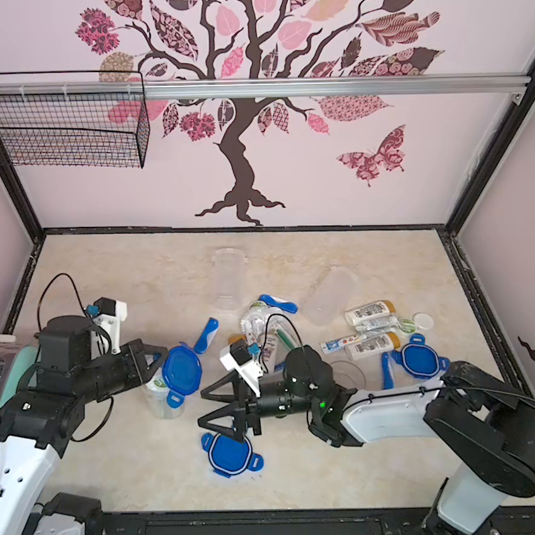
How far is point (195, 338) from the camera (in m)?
1.015
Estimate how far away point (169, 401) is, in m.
0.728
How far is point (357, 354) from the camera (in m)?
0.970
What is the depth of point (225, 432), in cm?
71.0
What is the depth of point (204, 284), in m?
1.125
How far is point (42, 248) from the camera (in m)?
1.210
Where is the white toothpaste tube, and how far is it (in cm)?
(327, 347), 99.6 cm
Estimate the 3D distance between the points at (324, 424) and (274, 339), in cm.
31.5
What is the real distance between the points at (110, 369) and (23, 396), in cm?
13.0
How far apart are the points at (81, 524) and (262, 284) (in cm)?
65.9
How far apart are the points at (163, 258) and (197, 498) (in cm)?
59.8
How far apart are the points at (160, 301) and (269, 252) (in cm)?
32.0
